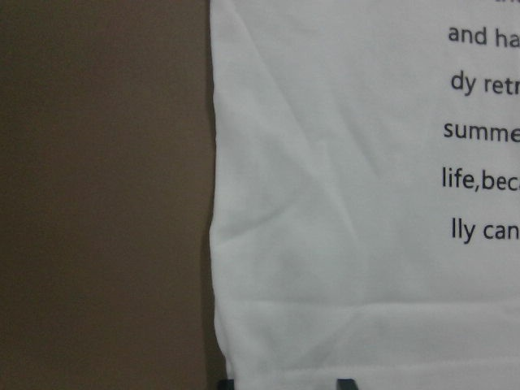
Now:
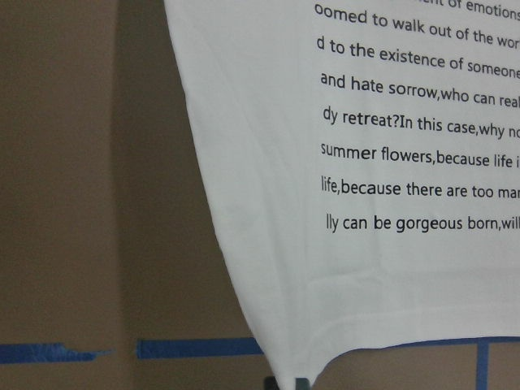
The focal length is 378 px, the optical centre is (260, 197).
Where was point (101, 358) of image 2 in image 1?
out of view
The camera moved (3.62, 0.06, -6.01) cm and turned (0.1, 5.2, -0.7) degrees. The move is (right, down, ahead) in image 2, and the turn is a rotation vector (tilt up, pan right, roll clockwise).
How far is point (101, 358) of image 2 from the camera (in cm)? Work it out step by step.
Match in image 1: out of view, so can't triangulate
Depth by eye ≈ 20.4 cm
